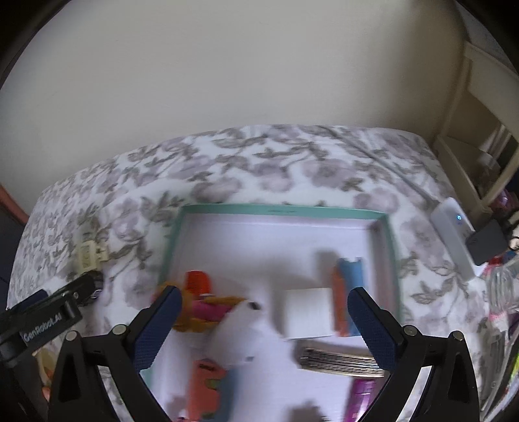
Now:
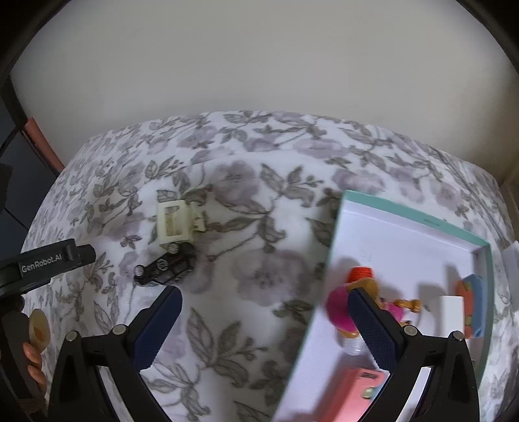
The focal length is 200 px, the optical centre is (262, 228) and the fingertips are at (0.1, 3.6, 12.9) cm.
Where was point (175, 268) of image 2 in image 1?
[84, 290]
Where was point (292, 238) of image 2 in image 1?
[156, 254]
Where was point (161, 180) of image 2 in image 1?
[85, 225]
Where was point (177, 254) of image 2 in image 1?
[81, 280]
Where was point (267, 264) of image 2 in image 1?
[140, 278]
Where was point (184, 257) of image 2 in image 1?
[89, 282]
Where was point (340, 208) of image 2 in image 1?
[181, 223]
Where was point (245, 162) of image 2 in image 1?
[131, 198]
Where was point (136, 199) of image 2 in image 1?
[72, 243]
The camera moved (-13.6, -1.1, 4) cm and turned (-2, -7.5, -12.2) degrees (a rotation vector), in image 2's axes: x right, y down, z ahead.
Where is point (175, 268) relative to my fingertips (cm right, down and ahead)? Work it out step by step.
Same point in image 1: (84, 290)
Lens distortion: too large to triangulate
Estimated depth ≈ 17.3 cm
Right of the camera ≈ -8.2 cm
Down from the camera ≈ 3.7 cm
From the fingertips = (right, down, depth) − fingertips = (-8.2, 3.7, 17.3) − (0.1, 3.6, 12.9) = (-8.3, 0.1, 4.4) cm
Between the fingers? no
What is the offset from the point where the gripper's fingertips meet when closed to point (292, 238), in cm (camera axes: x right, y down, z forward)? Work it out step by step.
Same point in image 1: (156, 254)
Lens distortion: too large to triangulate
Estimated depth ≈ 20.0 cm
Right of the camera = (x − centre x) × depth / focal length = (292 − 262) × 20.0 / 200 = 3.0 cm
Down from the camera = (y − centre y) × depth / focal length = (238 − 228) × 20.0 / 200 = 1.0 cm
From the fingertips = (right, down, depth) − fingertips = (3.0, 1.0, 20.0) − (0.1, 3.6, 12.9) = (2.9, -2.6, 7.1) cm
Between the fingers? no
